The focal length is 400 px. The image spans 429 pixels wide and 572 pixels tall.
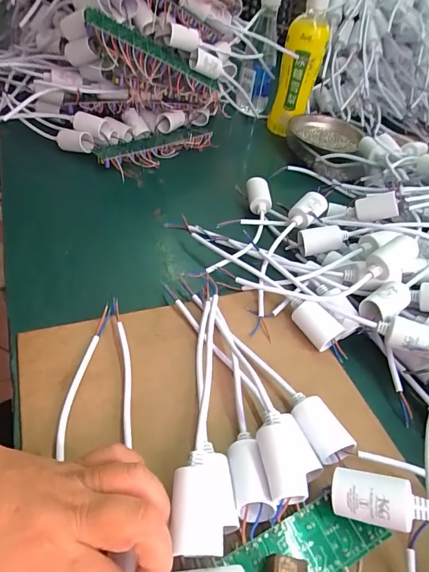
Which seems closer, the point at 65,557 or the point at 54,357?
the point at 65,557

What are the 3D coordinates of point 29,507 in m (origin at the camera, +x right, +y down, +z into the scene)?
(-0.089, 0.107, 0.192)

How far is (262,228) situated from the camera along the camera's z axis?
465 mm

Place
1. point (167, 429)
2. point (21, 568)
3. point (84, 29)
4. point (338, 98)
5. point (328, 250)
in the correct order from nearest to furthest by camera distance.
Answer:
point (21, 568), point (167, 429), point (328, 250), point (84, 29), point (338, 98)

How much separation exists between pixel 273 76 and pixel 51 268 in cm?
56.6

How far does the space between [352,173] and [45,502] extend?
1.812ft

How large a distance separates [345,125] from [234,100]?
217 mm

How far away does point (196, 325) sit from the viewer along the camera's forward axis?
0.36m

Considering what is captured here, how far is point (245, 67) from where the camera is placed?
2.258 feet

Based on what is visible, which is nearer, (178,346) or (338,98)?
(178,346)

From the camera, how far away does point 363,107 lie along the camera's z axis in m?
0.70

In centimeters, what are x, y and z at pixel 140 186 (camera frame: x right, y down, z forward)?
(-10.0, -13.3, 53.2)

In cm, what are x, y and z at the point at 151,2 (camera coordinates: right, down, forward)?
(-8.7, -39.1, 54.3)

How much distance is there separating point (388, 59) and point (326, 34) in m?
0.21

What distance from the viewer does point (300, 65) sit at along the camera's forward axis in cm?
59.4

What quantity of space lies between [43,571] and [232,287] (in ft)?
0.92

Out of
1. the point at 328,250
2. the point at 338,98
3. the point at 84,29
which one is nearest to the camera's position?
the point at 328,250

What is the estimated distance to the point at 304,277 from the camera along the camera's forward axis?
1.275 feet

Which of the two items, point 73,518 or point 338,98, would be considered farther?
point 338,98

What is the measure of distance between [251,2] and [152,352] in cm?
102.8

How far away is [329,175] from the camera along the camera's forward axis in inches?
23.41

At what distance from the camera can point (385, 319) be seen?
0.35 m

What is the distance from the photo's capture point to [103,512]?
195 millimetres
